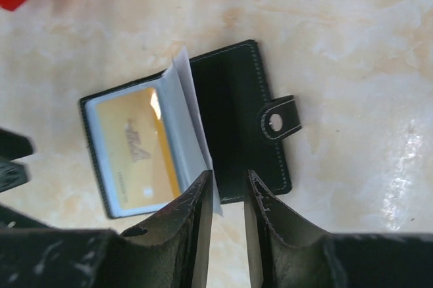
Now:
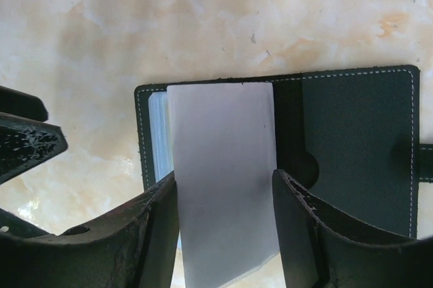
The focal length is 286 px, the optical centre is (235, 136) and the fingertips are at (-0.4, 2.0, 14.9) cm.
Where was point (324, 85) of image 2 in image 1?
[196, 67]
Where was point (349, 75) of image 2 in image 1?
[209, 56]
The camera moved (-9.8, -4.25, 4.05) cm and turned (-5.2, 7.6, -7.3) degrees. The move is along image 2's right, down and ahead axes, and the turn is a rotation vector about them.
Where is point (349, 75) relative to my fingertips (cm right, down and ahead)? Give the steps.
Match in image 1: (209, 56)
Lens distortion: small
With the camera's turn undone = (209, 56) rotated by (5.2, -7.6, 7.3) degrees = (181, 20)
Parallax in x = 181 - 349 = -168 px
Pixels from centre = 181 - 235 = -54 px
Depth = (focal length * move right - pixels from centre * move ahead) / parallax = (286 * (-9.8) - (-54) * 4.05) / (-168) = (-2802.8 - (-218.7)) / (-168) = -2584.1 / (-168) = 15.4 cm
Right of the camera = (x - centre x) * depth / focal length = (349 - 235) * 15.4 / 286 = 6.1 cm
Down from the camera = (y - centre y) * depth / focal length = (75 - 136) * 15.4 / 286 = -3.3 cm
From the fingertips = (right, down, depth) - fingertips = (6.1, -3.3, 15.4) - (-0.4, 2.0, 14.9) = (6.5, -5.3, 0.5) cm
Would the fingertips close on that exact spot? no
